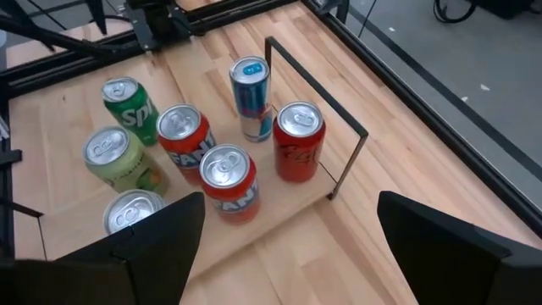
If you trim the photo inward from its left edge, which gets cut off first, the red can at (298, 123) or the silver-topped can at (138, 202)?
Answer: the silver-topped can
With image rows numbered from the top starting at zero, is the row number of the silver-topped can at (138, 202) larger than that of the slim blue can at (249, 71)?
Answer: yes
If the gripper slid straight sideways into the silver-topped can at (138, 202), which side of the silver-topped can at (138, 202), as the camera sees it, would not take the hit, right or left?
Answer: left
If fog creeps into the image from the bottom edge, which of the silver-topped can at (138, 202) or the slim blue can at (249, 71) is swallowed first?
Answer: the silver-topped can
